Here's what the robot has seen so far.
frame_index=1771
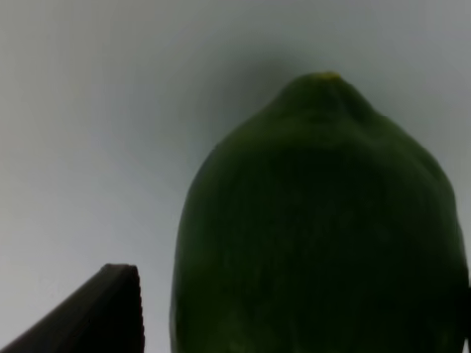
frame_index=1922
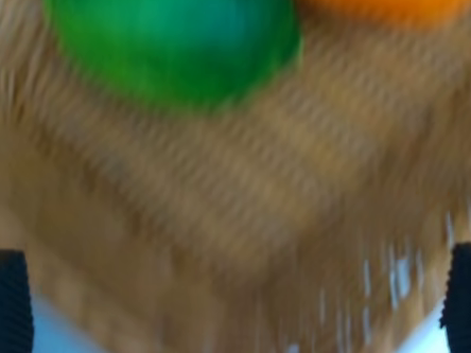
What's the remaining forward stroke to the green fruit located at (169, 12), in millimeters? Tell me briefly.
That'd be 95 mm.
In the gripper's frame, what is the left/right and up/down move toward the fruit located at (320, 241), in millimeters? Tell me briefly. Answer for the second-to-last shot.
Go 2 mm to the right and 25 mm up.
